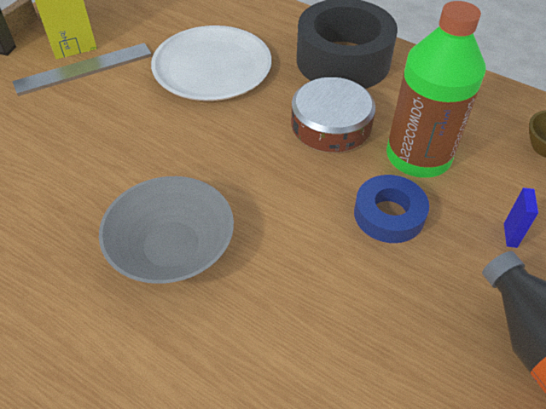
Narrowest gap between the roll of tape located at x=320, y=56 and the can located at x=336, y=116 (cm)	1.8
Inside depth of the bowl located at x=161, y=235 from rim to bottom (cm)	2.7
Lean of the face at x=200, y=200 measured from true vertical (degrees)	47
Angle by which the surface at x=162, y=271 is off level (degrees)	41
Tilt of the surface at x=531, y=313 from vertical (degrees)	40
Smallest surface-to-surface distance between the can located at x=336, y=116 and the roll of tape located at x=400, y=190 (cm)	5.2
